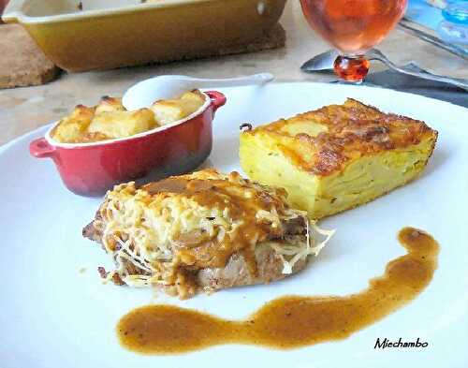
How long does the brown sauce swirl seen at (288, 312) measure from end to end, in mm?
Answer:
Best guess, 151mm.
